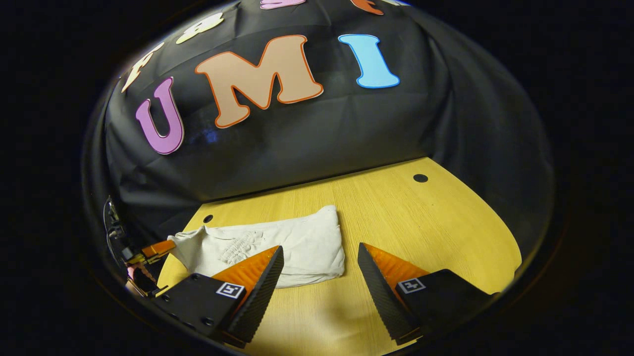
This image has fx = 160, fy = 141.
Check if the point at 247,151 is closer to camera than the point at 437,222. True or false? False.
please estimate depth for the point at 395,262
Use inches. 4.0
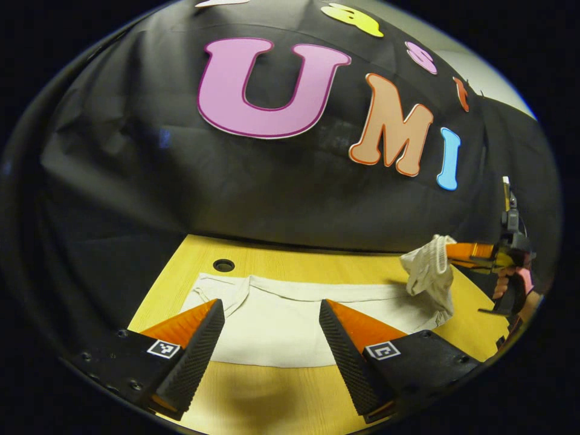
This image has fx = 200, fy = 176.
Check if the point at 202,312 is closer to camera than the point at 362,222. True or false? True.
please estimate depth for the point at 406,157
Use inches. 17.6
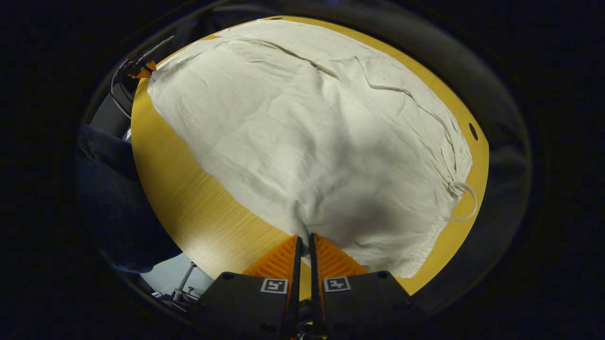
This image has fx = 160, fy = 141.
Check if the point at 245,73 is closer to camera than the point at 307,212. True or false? False.
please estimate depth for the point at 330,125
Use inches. 5.5
